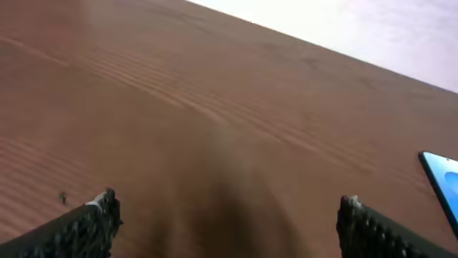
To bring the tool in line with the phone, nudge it right.
